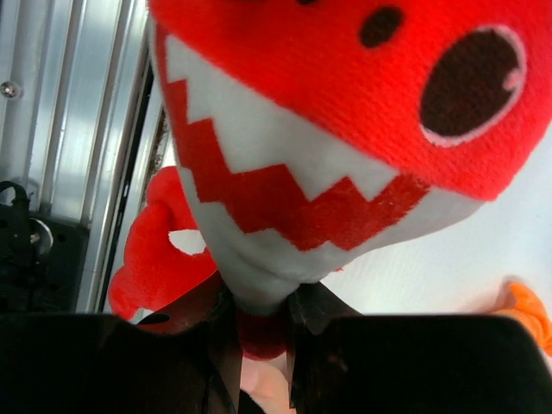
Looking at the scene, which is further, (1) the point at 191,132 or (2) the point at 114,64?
(2) the point at 114,64

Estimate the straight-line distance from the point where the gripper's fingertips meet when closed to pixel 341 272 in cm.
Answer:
13.9

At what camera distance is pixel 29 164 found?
0.791ft

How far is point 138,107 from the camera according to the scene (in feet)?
0.788

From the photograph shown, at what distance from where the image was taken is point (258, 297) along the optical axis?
3.67 inches

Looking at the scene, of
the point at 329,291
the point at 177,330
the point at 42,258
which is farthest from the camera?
the point at 42,258

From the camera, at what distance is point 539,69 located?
6.3 cm

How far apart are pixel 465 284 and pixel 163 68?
0.293 metres

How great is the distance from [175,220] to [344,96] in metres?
0.110

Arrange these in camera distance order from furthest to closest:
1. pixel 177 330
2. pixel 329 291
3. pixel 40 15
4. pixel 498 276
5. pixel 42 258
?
pixel 498 276, pixel 42 258, pixel 40 15, pixel 329 291, pixel 177 330

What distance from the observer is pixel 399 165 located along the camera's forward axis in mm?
69

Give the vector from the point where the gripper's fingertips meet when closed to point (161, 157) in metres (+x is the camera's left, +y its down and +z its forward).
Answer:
(0.080, -0.057, 0.100)

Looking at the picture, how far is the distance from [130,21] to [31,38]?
6.6 centimetres

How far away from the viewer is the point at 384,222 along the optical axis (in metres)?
0.078

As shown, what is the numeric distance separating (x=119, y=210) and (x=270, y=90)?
0.229 m

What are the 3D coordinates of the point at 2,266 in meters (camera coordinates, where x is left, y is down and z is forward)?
(0.208, 0.043, 0.255)

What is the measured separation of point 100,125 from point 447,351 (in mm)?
261

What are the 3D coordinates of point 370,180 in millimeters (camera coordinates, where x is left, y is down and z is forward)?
(-19, -6, 71)

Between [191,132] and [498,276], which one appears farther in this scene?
[498,276]

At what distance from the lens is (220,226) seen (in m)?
0.082

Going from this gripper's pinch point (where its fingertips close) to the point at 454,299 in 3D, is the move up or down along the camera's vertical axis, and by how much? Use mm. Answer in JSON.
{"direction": "down", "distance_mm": 57}

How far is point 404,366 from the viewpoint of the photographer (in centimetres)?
3.1

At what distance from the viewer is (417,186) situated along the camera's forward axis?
7.4 centimetres

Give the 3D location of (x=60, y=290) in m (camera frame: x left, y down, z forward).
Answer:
(0.169, 0.063, 0.263)

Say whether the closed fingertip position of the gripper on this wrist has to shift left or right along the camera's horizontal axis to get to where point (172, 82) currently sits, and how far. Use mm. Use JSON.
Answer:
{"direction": "left", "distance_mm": 17}

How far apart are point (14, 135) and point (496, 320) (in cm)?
29.5

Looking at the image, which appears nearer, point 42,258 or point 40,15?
point 40,15
